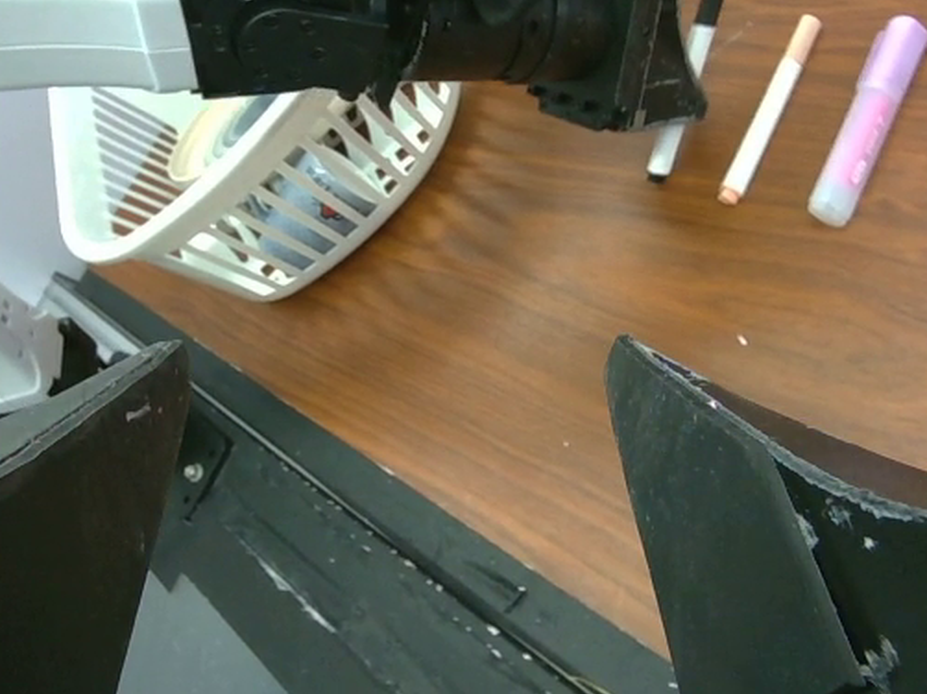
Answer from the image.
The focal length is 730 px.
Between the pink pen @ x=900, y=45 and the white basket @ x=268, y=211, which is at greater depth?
It would be the white basket.
